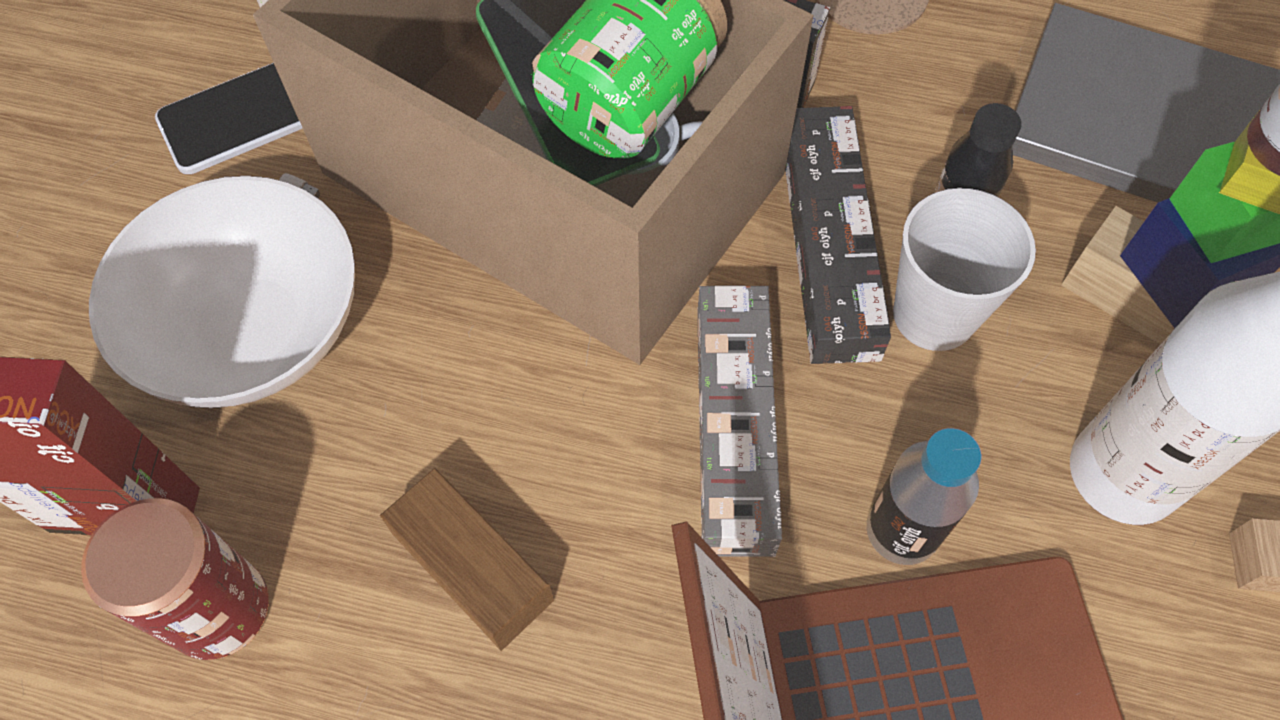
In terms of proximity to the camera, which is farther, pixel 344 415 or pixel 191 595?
pixel 344 415

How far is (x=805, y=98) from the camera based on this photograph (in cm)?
87.0

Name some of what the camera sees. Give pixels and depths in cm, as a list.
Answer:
- cup [960, 260]: 77.9 cm
- box [1132, 103]: 85.5 cm

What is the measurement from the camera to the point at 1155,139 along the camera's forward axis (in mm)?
839

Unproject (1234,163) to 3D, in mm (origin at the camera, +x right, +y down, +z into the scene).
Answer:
(346, -114, 636)

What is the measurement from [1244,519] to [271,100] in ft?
2.556

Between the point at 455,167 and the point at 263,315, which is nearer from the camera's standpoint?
the point at 455,167

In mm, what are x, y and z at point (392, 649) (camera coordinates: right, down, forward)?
(-156, 182, 689)

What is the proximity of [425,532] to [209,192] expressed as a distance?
307mm

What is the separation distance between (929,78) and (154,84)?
635 millimetres

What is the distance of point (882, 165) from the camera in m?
0.856

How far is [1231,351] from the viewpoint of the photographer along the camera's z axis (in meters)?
0.554

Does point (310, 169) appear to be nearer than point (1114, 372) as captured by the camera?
No

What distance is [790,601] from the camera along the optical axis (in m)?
0.689

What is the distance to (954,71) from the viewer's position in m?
0.898

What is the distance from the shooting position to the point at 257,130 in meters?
0.865

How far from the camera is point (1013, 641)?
0.677 metres

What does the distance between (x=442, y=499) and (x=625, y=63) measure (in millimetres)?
291
